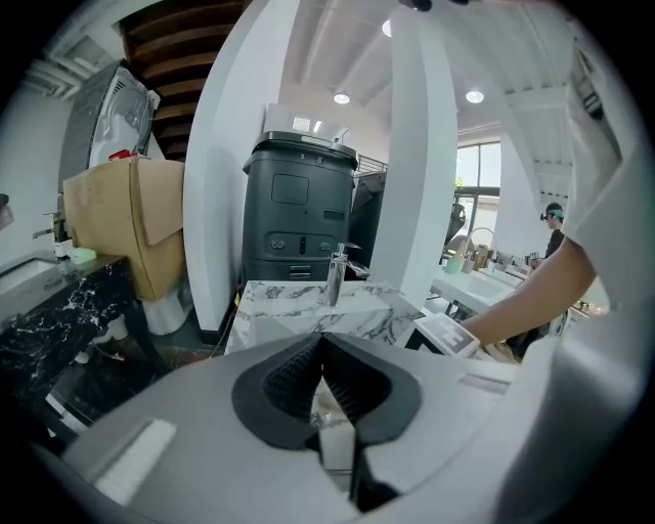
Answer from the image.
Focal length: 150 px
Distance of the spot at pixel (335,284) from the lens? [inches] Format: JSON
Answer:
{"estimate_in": 15.3}
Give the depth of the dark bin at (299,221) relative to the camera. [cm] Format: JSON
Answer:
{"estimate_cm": 69.0}
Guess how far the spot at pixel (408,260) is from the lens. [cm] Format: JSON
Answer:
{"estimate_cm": 54.0}
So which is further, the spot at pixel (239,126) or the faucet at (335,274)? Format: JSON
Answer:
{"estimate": "spot at pixel (239,126)"}
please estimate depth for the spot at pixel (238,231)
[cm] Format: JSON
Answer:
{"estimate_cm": 104.1}
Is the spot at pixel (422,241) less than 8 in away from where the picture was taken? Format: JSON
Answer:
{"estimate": false}
